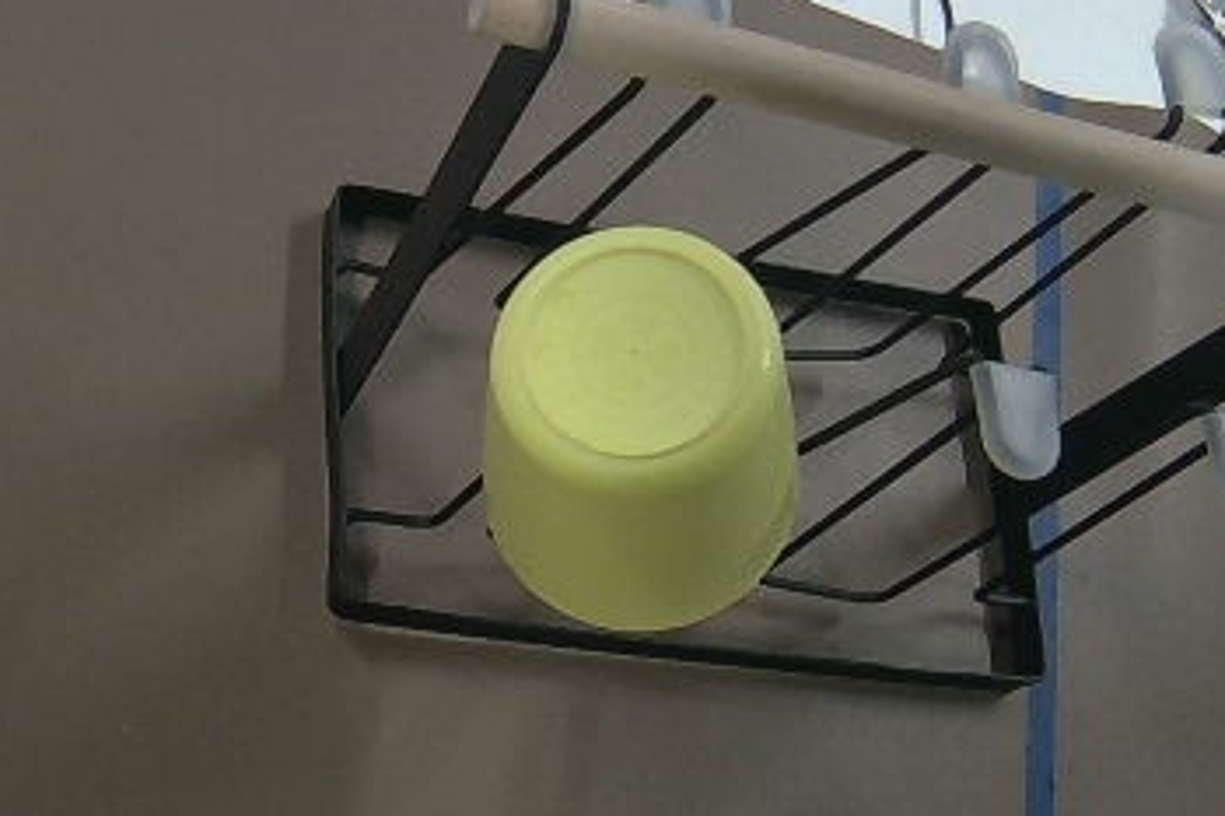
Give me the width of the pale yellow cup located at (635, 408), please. For the pale yellow cup located at (635, 408), the width is 2.4 inches.
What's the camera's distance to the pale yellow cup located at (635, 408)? The distance between the camera and the pale yellow cup located at (635, 408) comes out to 12.4 inches.
